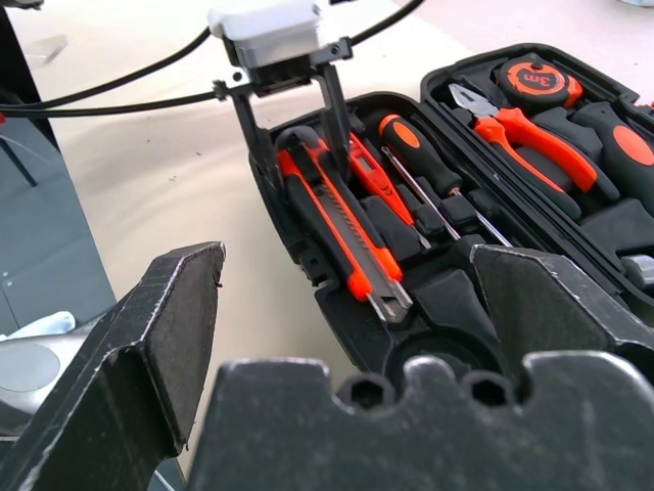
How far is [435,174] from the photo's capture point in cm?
27.5

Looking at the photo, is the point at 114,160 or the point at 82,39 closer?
the point at 114,160

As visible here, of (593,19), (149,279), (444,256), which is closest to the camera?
(149,279)

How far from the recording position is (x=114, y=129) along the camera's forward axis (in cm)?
35.2

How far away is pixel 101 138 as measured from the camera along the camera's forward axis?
0.346 m

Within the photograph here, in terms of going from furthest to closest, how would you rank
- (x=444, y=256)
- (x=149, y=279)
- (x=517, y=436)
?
1. (x=444, y=256)
2. (x=149, y=279)
3. (x=517, y=436)

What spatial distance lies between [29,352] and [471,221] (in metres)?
0.409

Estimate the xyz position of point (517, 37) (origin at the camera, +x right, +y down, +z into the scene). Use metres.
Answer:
(0.201, -0.212, 0.421)

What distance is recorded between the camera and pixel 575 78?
329 mm

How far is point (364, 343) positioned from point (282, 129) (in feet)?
0.551

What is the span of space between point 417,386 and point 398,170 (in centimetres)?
24.4

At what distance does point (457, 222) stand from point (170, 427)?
0.716ft

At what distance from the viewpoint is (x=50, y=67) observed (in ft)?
1.366

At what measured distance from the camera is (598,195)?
0.264 metres

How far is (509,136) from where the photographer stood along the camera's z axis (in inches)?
11.73

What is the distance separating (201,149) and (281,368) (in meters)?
0.310

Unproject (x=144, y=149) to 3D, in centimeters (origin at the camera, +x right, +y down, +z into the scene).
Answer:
(-14.8, -7.7, 33.6)

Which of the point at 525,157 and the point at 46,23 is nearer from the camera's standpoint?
the point at 525,157

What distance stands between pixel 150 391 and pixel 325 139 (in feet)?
0.825

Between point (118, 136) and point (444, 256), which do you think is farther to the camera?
point (118, 136)

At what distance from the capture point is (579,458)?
0.137 feet

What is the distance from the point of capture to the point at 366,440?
0.044 meters

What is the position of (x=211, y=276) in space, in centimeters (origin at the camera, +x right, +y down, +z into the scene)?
(-2.6, 0.8, 9.5)
